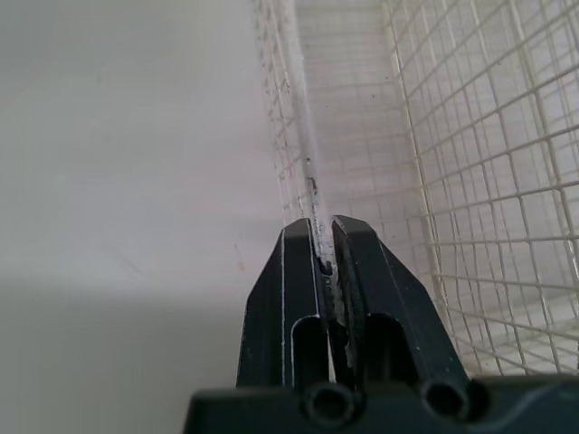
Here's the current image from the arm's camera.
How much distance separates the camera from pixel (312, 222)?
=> 8.1 cm
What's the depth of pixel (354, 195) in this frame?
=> 18.7 cm
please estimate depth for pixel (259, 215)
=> 17.9 cm
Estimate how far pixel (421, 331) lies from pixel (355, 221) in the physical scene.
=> 3.0 cm
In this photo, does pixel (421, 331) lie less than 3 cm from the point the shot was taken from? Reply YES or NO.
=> NO
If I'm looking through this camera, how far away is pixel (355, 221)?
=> 8.3 cm
